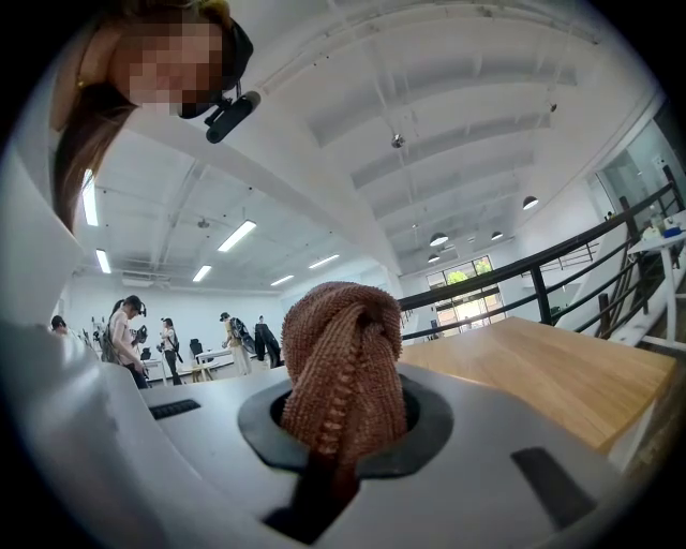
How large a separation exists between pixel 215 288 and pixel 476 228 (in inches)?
455.73

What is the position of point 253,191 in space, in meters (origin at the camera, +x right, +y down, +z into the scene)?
(-2.005, -1.817, 2.932)

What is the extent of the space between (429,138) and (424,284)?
19.900ft

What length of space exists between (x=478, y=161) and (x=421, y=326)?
7252mm

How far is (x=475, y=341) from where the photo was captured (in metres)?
0.639

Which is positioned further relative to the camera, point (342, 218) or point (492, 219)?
point (492, 219)

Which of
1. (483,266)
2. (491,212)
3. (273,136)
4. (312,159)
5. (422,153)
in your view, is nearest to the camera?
(273,136)

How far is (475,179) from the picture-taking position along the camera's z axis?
3594mm

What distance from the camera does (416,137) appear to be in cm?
250.7

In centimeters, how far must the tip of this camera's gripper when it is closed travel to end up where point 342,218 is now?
241.4

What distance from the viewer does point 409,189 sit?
157.81 inches

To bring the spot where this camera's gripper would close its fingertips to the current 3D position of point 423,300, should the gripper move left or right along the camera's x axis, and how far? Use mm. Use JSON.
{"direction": "right", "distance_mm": 479}

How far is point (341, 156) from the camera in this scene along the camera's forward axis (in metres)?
2.765

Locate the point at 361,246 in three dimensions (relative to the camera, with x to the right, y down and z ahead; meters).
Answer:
(0.274, -0.599, 3.123)

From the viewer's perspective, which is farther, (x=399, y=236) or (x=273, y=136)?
(x=399, y=236)

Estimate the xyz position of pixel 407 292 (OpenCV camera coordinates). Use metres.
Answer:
(2.906, 0.749, 7.555)

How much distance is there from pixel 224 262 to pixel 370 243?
531.5 cm

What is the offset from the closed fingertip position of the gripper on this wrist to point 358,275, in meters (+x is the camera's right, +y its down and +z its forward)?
(0.467, -0.124, 6.760)

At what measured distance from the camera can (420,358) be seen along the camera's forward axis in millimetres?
702

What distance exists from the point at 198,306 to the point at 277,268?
141.70 inches

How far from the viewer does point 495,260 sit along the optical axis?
5.930 meters

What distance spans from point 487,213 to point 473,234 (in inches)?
45.51

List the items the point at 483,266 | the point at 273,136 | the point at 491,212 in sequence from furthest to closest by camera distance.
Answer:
the point at 483,266, the point at 491,212, the point at 273,136

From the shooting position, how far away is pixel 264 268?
260.23 inches

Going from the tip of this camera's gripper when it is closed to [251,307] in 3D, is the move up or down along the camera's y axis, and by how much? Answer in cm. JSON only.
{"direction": "down", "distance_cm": 138.2}

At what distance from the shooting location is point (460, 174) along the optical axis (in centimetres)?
347.8

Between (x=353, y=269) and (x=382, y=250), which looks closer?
(x=382, y=250)
